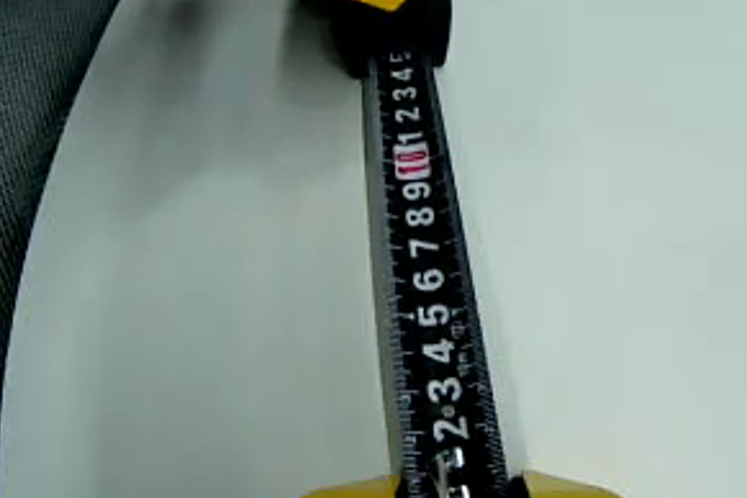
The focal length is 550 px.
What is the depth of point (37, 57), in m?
0.208
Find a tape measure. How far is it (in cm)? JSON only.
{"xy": [455, 471], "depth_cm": 11.5}
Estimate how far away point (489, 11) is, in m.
0.217
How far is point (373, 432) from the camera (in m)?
0.134
